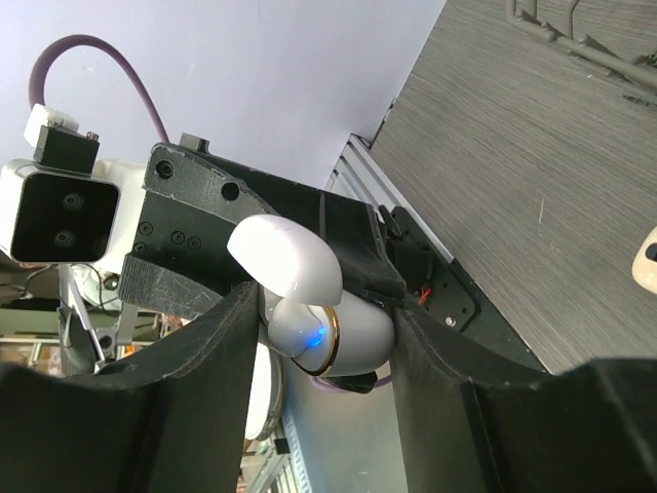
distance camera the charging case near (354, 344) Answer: The estimated depth of the charging case near (354, 344) from the camera is 108 mm.
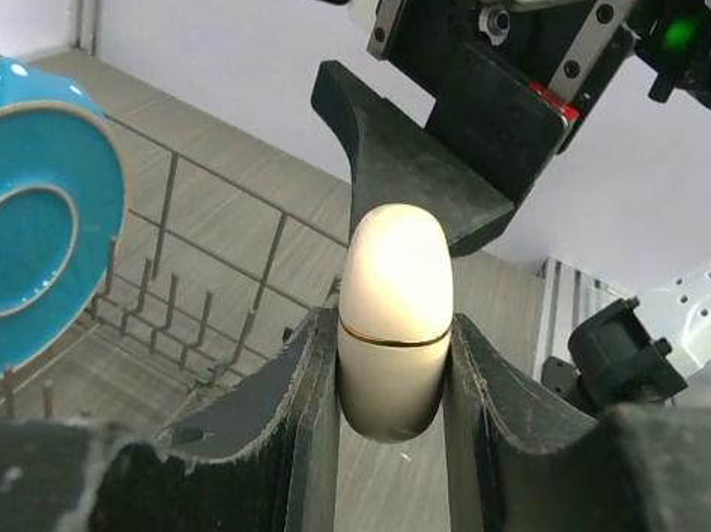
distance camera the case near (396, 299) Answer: The estimated depth of the case near (396, 299) from the camera is 109 mm.
